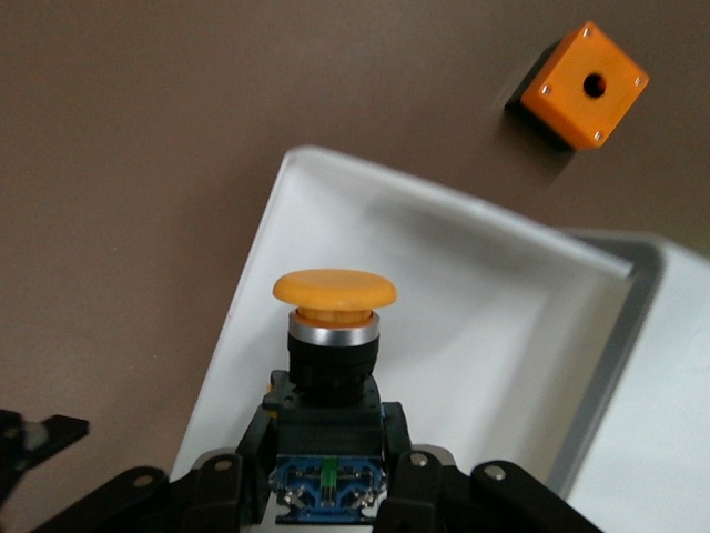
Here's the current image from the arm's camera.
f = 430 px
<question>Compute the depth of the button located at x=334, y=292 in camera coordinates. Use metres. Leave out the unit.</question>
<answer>0.138</answer>
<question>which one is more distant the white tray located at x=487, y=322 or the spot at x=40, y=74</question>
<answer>spot at x=40, y=74</answer>
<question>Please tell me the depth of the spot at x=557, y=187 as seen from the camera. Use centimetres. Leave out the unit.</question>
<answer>43.8</answer>
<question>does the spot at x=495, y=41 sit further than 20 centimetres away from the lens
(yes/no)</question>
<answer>Yes.</answer>
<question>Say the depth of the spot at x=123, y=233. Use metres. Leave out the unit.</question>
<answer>0.394</answer>
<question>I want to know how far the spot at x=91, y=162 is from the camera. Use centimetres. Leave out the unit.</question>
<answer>38.1</answer>
